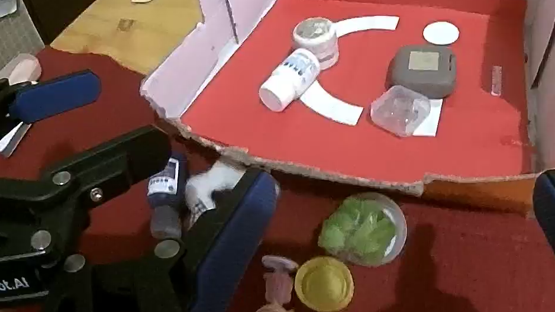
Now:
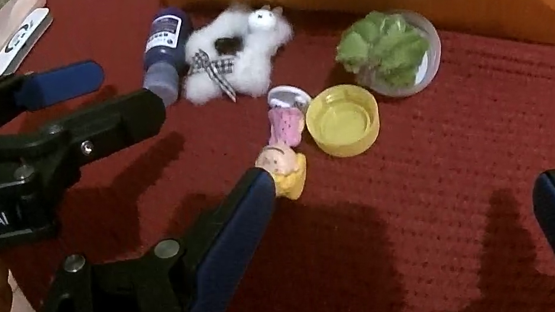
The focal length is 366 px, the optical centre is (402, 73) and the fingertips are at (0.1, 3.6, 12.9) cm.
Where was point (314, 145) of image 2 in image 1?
[301, 303]
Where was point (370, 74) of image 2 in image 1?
[346, 254]
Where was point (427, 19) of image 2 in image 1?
[396, 203]
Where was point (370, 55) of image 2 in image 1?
[346, 243]
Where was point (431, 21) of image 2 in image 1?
[400, 203]
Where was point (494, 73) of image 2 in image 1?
[453, 245]
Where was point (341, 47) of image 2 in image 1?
[322, 237]
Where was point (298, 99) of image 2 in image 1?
[287, 266]
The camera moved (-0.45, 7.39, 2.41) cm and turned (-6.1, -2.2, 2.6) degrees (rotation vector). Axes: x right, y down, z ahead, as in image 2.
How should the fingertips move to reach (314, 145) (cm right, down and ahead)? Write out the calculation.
Same point in image 1: (301, 303)
Lens distortion: too large to triangulate
Estimated depth: about 15.2 cm
Right of the camera: about -3.8 cm
Down from the camera: about 3.1 cm
From the fingertips = (right, down, depth) - fingertips = (-3.8, 3.1, 15.2) - (0.1, 3.6, 12.9) = (-3.9, -0.5, 2.3) cm
Between the fingers? no
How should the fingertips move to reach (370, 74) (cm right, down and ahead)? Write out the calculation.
Same point in image 1: (346, 254)
Lens distortion: too large to triangulate
Estimated depth: about 15.1 cm
Right of the camera = (x - centre x) * depth / focal length = (370 - 402) * 15.1 / 366 = -1.3 cm
Down from the camera = (y - centre y) * depth / focal length = (74 - 73) * 15.1 / 366 = 0.0 cm
From the fingertips = (right, down, depth) - fingertips = (-1.3, 0.0, 15.1) - (0.1, 3.6, 12.9) = (-1.4, -3.6, 2.2) cm
Between the fingers? no
